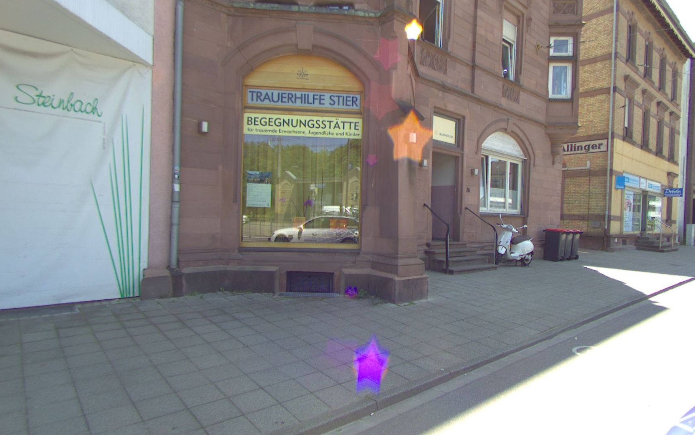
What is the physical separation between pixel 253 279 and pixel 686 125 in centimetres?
3445

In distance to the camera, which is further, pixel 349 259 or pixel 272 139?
pixel 272 139

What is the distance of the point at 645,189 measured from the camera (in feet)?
73.8

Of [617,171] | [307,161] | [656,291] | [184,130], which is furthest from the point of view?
[617,171]

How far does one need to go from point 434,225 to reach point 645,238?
16297 mm

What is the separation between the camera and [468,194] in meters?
11.2

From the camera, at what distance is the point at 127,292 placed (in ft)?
19.5

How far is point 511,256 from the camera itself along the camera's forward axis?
11177 mm

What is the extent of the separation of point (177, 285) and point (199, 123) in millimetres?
2431

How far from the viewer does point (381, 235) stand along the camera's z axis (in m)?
6.93

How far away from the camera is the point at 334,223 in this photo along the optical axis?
7421mm

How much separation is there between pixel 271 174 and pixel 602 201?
1813cm

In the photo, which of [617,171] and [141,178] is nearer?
[141,178]

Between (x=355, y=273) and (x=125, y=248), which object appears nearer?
(x=125, y=248)

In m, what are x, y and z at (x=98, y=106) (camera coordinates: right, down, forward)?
(-3.40, -1.46, 5.70)

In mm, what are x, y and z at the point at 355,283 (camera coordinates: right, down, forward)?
(136, 1059, 6792)

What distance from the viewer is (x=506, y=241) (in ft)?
36.5

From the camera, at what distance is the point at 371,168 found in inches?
276

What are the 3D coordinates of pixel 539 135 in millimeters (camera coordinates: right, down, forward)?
(6519, -2671, 13741)

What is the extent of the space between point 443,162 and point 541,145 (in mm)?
4645

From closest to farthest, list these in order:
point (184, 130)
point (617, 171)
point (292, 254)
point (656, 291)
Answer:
point (184, 130), point (292, 254), point (656, 291), point (617, 171)

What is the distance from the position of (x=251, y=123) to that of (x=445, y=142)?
18.3 feet

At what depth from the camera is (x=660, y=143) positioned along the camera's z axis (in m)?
23.6
